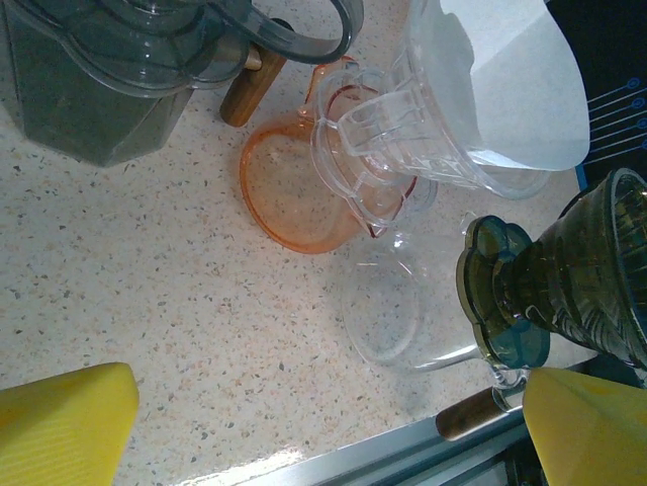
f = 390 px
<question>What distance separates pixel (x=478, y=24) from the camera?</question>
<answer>approx. 183 millimeters</answer>
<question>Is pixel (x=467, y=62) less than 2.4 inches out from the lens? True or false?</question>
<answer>false</answer>
